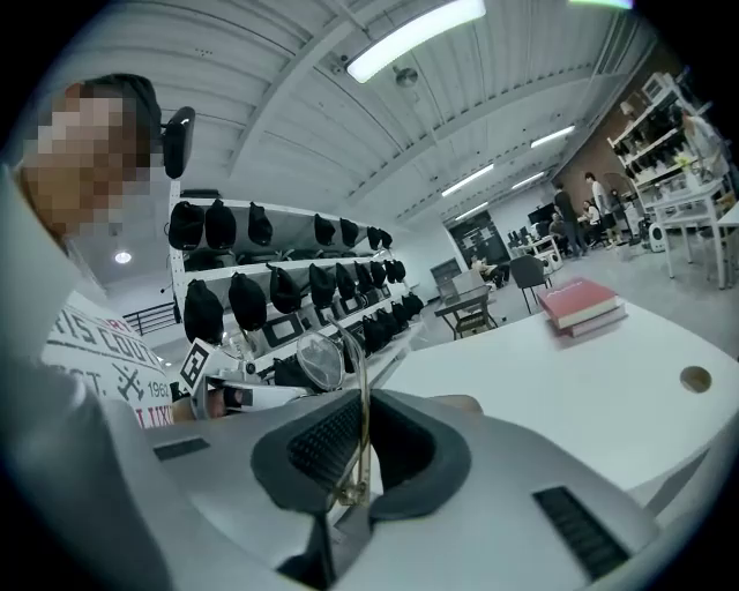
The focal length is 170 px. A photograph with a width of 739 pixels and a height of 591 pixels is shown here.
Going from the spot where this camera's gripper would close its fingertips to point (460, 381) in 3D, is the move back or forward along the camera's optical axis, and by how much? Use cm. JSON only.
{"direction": "forward", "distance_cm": 30.2}

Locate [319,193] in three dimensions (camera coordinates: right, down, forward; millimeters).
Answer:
(-763, -1648, 2383)

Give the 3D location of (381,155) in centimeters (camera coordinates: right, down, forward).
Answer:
(18.4, -209.3, 208.2)

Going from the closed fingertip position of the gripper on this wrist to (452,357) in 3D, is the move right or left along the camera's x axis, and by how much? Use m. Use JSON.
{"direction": "right", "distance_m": 0.298}

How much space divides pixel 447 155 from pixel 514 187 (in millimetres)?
2790

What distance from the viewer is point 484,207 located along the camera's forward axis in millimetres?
3944

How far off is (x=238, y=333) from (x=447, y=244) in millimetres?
4640

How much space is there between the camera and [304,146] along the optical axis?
4.877 ft

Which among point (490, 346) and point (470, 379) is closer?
point (470, 379)

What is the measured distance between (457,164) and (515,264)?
2551 mm

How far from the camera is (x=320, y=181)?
7.065ft

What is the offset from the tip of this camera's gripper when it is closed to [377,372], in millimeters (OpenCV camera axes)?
(62, 431, 1012)

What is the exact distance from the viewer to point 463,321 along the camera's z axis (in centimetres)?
209.4

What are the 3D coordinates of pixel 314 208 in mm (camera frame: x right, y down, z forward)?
(-921, -1565, 2690)

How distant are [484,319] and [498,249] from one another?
3457mm

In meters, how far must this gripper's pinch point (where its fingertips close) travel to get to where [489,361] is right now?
0.479

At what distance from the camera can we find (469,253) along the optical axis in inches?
169.64

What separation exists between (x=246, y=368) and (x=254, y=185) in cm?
237.7

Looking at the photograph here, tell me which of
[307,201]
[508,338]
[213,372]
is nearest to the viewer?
[213,372]

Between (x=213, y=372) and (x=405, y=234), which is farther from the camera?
(x=405, y=234)

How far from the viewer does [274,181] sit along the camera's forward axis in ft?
5.789

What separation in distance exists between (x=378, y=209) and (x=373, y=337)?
329.3cm

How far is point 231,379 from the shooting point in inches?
7.03

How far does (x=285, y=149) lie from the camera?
142.0 centimetres

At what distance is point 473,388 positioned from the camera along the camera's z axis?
35.2cm

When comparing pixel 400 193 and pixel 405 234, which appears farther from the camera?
pixel 405 234

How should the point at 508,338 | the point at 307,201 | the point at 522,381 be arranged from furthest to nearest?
the point at 307,201, the point at 508,338, the point at 522,381
